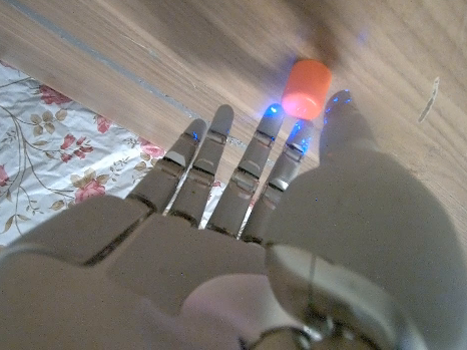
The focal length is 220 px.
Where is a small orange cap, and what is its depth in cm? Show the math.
Pixel: (306, 86)
Opposite edges: (287, 83), (325, 95)
Size in the image = √((325 − 287)² + (95 − 83)²) = 40 px
True size ≈ 2.3 cm
Depth = focal length × true size / size in the image = 220 × 2.3 / 40 = 12.6 cm
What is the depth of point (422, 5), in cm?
9.5
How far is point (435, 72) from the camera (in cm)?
11.8
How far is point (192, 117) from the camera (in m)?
0.289
